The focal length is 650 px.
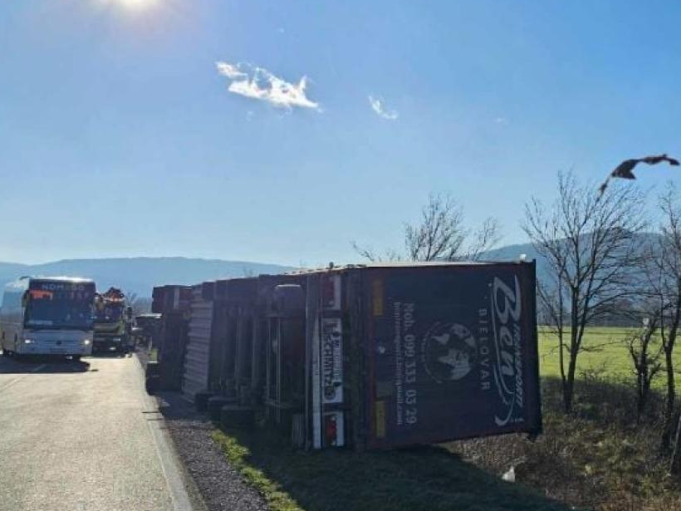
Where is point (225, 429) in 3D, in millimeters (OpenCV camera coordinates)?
(-2123, 3238, 12077)

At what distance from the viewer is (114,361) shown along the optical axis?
1282 inches

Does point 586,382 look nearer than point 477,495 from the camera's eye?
No

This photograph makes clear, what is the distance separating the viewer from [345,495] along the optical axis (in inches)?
290

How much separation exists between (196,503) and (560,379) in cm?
1890

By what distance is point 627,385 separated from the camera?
20.7 metres

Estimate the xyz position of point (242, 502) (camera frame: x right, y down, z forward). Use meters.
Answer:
(-1.10, 2.79, 7.34)

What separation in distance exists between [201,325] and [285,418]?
7.19 metres

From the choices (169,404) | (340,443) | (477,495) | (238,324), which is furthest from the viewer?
(169,404)

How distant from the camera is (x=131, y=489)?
786 centimetres

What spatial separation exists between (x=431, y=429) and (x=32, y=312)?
23510 millimetres

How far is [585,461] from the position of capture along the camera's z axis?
16.4 metres

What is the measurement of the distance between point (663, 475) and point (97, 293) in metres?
27.5

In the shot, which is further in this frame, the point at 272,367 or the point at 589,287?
the point at 589,287

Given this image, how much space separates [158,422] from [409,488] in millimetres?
7374

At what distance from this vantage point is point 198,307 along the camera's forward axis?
1854 centimetres

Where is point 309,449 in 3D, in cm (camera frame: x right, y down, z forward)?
(-45, 285, 953)

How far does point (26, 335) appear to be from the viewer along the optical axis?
91.2 feet

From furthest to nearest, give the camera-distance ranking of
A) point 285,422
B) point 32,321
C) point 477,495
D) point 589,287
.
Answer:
point 32,321
point 589,287
point 285,422
point 477,495

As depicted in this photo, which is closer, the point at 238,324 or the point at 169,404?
the point at 238,324

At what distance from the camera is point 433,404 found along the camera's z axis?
30.5ft

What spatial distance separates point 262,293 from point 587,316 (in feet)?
41.2

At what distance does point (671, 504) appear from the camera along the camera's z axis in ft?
34.0
